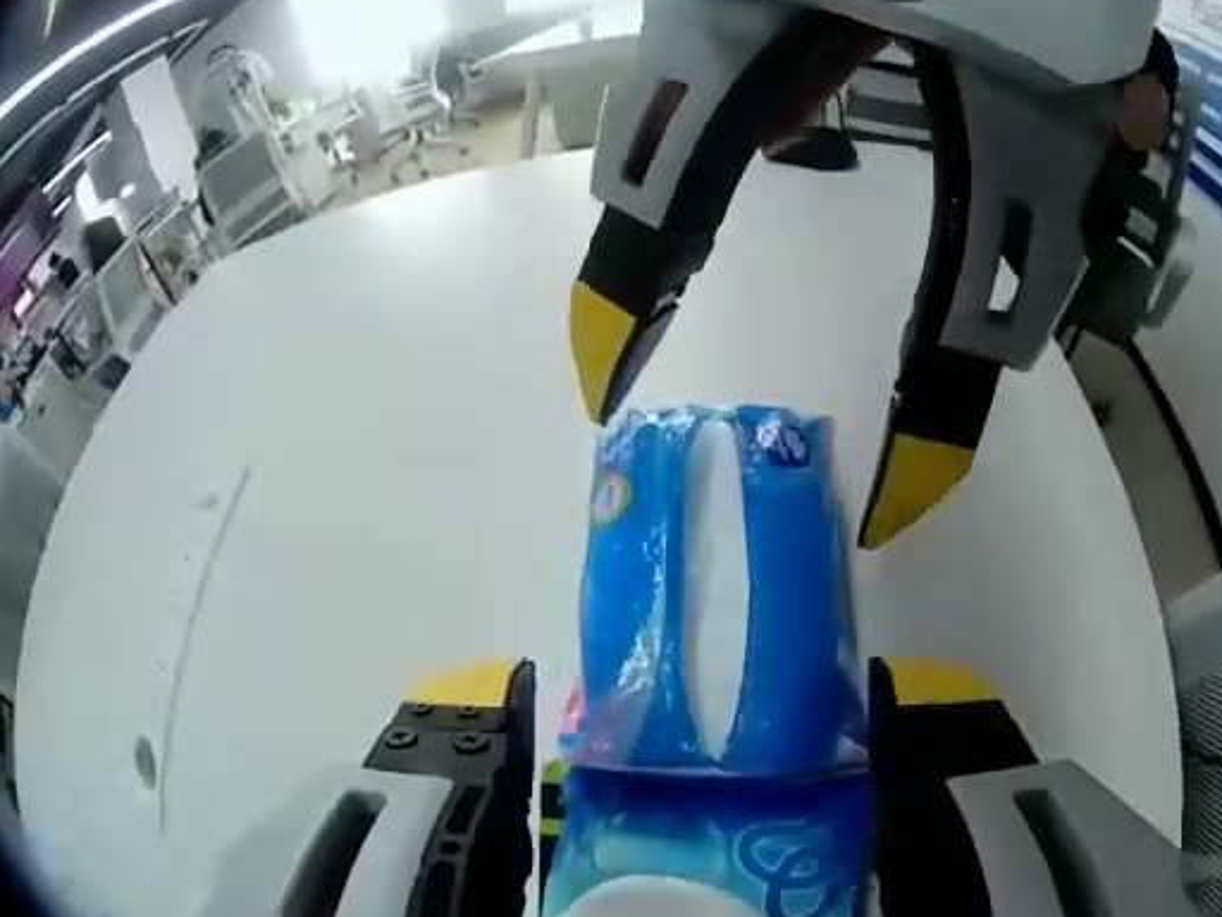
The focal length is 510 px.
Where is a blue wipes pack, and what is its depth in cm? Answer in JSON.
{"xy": [717, 598], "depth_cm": 13.6}
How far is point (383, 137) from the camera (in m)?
2.704
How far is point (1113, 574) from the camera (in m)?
0.177
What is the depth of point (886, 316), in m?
0.290
